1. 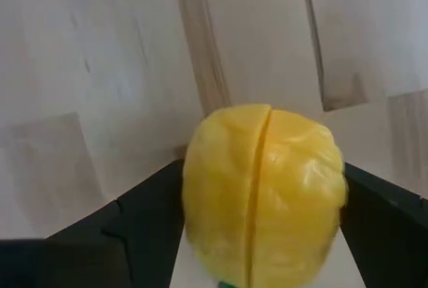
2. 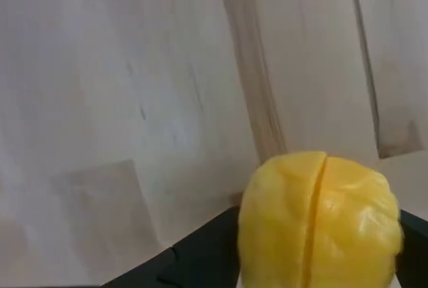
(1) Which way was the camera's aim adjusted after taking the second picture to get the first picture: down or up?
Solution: down
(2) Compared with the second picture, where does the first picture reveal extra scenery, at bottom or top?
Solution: bottom
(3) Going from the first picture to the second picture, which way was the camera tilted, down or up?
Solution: up
